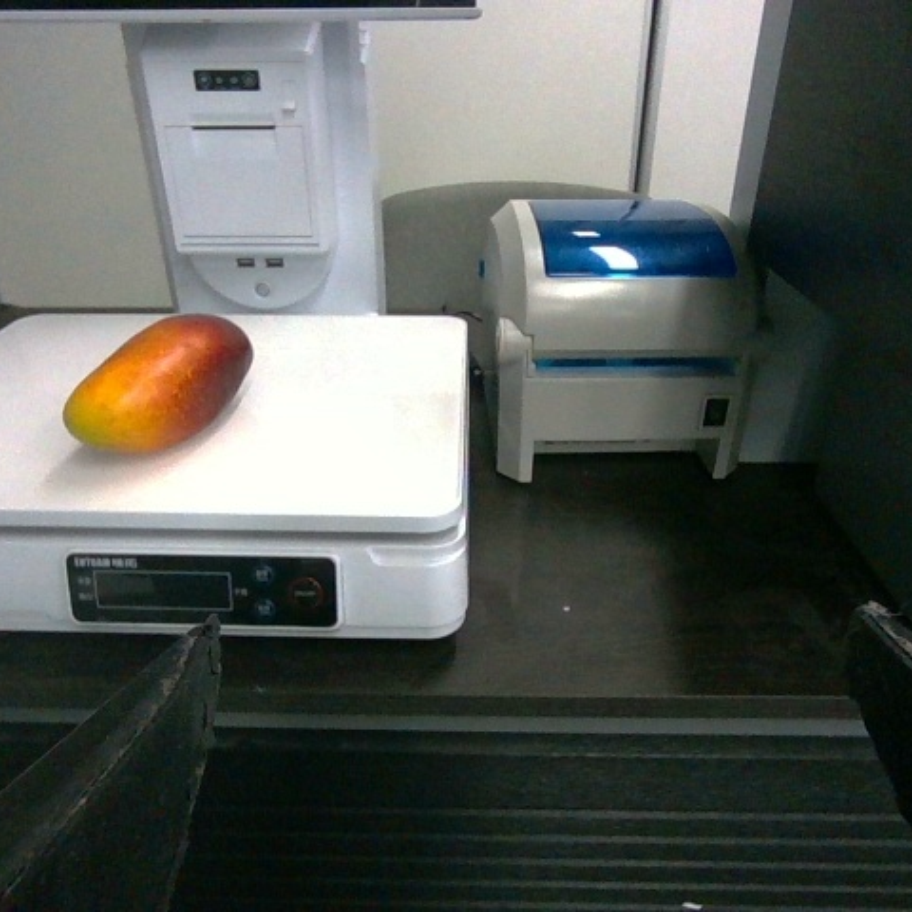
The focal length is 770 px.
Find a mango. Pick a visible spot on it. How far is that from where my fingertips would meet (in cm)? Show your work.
Where the fingertips would meet: pixel (519, 646), depth ~ 10.1 cm
Mango: pixel (156, 382), depth ~ 38.5 cm
Forward = object depth - fingertip depth = 38.5 - 10.1 = 28.4 cm
Right of the fingertips ~ -15.7 cm
Down from the fingertips ~ -6.8 cm
Distance = sqrt(forward**2 + right**2 + down**2) = sqrt(28.4**2 + (-15.7)**2 + (-6.8)**2) = 33.2 cm
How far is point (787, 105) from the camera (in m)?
0.439
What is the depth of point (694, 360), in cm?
51.1
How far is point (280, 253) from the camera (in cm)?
62.0
